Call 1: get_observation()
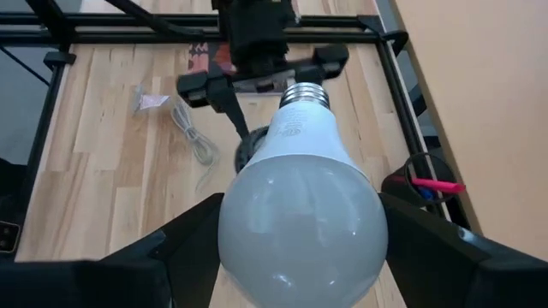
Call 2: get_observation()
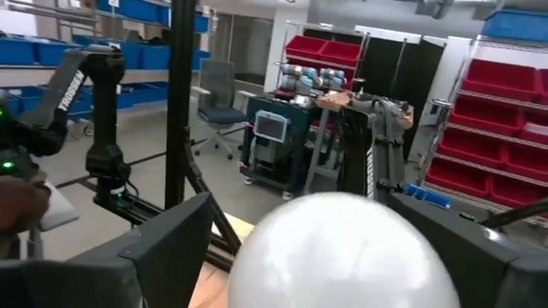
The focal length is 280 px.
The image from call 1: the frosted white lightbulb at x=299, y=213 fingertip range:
3.7 centimetres
